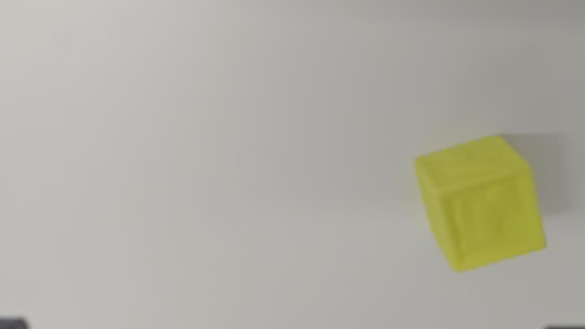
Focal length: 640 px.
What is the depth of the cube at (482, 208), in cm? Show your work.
Real size ≈ 7.2 cm
Opposite edges: (465, 143), (497, 260)
Size in the image = √((497 - 465)² + (260 - 143)²) = 121 px
Depth = focal length × real size / size in the image = 640 × 7.2 / 121 = 38.1 cm
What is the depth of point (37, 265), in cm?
43.0
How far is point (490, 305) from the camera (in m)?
0.442
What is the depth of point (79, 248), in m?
0.426
